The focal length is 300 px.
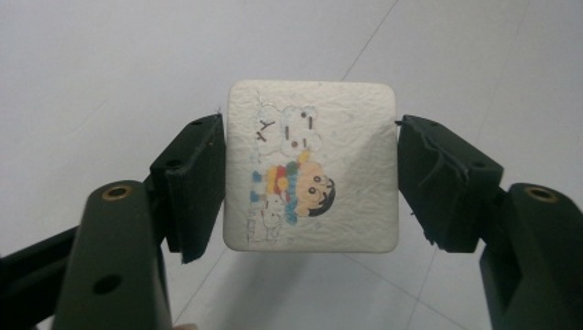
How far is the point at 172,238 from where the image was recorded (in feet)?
0.247

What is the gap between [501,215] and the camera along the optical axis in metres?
0.068

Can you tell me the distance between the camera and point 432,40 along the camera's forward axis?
0.711ft

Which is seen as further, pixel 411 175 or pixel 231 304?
pixel 231 304

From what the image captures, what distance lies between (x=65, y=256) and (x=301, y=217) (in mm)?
58

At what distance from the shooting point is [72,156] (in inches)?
6.41

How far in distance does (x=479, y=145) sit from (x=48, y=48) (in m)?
0.281

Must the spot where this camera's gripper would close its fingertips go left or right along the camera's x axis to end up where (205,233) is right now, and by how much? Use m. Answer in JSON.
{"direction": "left", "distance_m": 0.028}

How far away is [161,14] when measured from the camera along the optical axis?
8.39 inches

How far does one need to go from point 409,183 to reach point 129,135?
15.3 centimetres

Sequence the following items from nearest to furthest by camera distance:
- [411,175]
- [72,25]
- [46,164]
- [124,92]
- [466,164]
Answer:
[466,164] < [411,175] < [46,164] < [124,92] < [72,25]

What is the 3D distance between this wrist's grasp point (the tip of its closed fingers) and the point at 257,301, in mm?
76

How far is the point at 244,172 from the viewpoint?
0.088 m

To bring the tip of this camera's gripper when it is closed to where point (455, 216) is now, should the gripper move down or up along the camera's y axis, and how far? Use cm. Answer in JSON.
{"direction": "down", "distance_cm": 1.7}

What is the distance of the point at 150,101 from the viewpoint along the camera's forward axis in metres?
0.181

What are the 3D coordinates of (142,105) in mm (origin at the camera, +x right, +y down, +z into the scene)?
(-90, -36, 180)

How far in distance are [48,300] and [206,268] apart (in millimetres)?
84

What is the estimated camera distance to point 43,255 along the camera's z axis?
63 millimetres

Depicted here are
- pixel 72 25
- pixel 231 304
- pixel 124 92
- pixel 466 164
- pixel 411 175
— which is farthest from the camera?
pixel 72 25

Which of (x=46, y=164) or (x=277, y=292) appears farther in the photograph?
(x=46, y=164)

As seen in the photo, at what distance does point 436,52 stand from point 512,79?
0.054 meters

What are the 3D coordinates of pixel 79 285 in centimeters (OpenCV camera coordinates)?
(-3.4, 1.9, 4.8)

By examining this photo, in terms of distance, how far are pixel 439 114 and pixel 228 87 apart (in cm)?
13.4

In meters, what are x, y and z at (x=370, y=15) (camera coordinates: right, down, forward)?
(0.059, -0.112, 0.223)

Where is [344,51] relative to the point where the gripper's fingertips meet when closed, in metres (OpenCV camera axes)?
(0.032, -0.074, 0.099)

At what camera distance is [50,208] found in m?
0.150

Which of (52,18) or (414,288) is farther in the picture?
(52,18)
